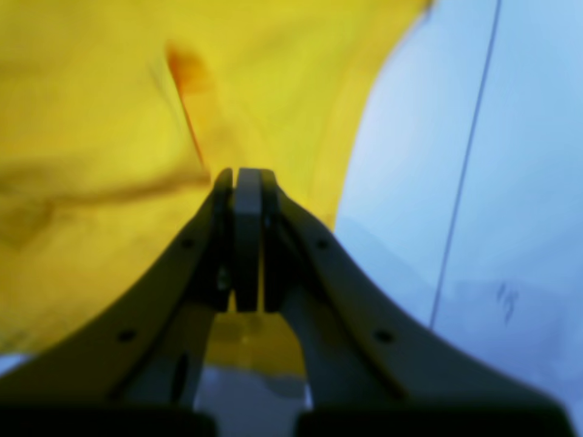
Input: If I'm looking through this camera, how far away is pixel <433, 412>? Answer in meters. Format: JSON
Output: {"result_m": 0.040}
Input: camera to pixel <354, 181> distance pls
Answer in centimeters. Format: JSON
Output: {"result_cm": 17.6}
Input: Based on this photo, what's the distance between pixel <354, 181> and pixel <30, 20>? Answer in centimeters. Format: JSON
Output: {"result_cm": 18.4}
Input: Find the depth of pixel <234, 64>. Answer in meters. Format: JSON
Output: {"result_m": 0.163}
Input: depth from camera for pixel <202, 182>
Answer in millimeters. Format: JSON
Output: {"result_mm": 171}
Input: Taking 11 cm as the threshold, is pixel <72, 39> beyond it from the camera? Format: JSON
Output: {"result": true}
